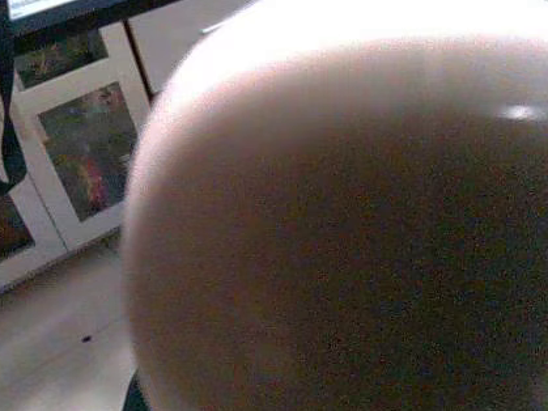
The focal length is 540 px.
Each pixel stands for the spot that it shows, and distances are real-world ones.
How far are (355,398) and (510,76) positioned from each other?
0.041 m

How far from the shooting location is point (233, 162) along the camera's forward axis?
0.061 m

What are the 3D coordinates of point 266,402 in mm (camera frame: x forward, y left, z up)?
(65, 1, -24)

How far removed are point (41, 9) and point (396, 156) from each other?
0.512 meters

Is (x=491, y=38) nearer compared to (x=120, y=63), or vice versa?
(x=491, y=38)

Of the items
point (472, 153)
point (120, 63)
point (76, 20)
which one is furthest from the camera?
point (120, 63)

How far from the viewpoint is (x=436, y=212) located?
0.190ft

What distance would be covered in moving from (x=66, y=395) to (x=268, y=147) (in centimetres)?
98.6

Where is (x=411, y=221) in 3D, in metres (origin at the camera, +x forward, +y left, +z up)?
(0.058, -0.015, -0.002)

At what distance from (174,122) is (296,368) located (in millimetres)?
35

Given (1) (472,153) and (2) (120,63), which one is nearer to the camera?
(1) (472,153)

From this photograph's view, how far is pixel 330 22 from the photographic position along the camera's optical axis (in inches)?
2.51

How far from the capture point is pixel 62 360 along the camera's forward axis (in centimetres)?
98.0

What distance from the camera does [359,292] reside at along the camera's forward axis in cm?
5.9

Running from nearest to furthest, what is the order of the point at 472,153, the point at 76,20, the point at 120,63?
1. the point at 472,153
2. the point at 76,20
3. the point at 120,63

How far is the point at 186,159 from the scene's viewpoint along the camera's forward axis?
0.211 ft

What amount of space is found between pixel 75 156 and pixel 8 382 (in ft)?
1.618

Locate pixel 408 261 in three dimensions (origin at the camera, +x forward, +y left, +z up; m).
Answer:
(0.059, -0.015, -0.006)

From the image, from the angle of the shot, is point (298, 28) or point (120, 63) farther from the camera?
point (120, 63)

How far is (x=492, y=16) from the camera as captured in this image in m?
0.064

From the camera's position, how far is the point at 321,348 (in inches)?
2.40

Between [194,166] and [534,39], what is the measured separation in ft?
0.141

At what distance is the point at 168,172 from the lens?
66 millimetres
